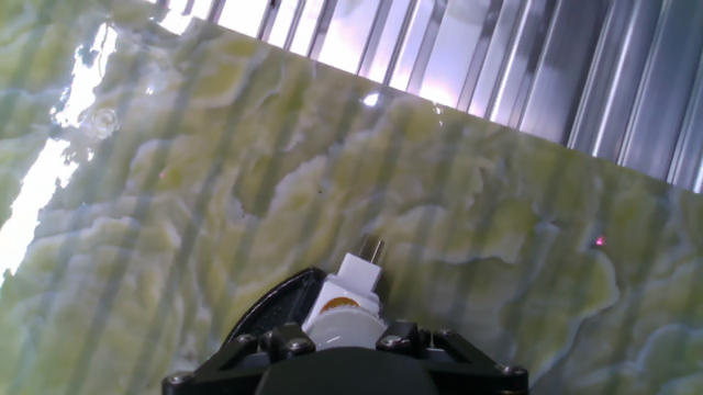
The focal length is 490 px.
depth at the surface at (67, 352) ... 35 centimeters.
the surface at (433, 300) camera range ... 36 centimeters.
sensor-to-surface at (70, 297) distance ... 36 centimeters.
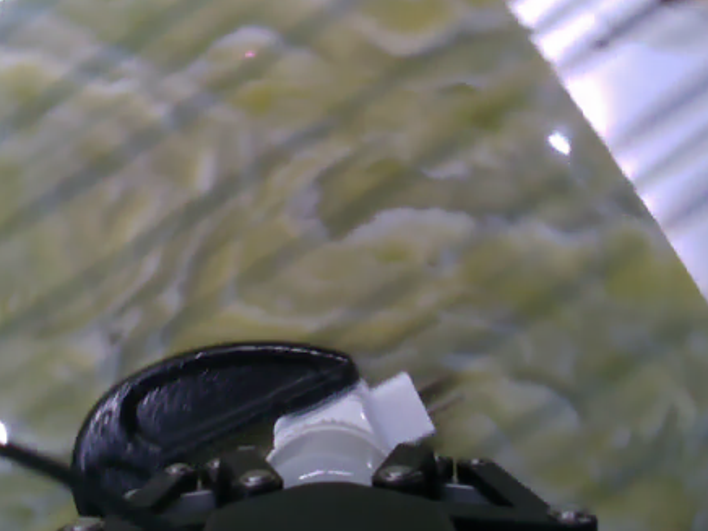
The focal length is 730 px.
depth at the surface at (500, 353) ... 33 centimeters.
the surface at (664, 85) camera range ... 33 centimeters.
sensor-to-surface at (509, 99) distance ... 33 centimeters.
